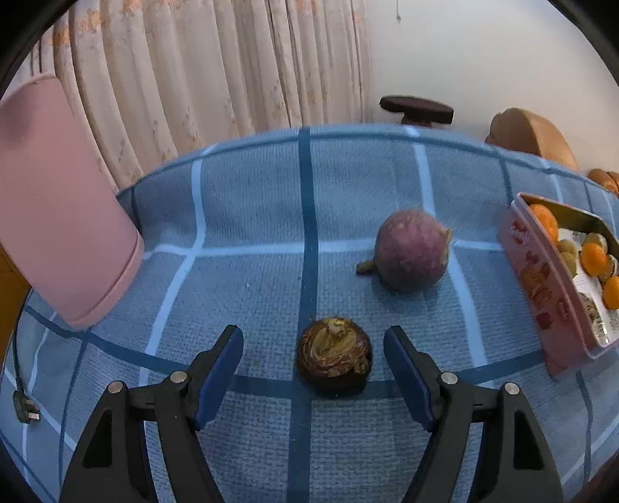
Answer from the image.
> What is the depth value of pixel (303,429)?
About 9.9 centimetres
> What's the camera depth reading for the dark brown mangosteen? (Use not visible if it's out of view.)
About 10.4 centimetres
> Give a pixel on a purple passion fruit, and its distance along the optical axis in centimetres. (Use not visible if it's out of view.)
(411,250), 11.7 centimetres
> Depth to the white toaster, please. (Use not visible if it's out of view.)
not visible
